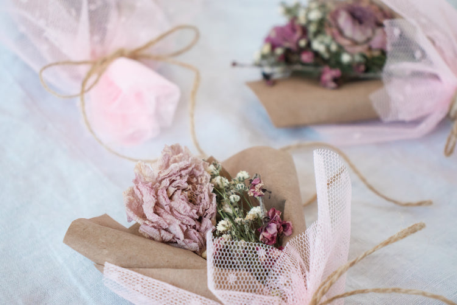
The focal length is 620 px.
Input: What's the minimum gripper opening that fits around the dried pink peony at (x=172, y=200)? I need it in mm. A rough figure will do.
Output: roughly 55 millimetres
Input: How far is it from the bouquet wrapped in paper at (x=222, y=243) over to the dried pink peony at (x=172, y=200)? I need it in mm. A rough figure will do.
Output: roughly 38 millimetres
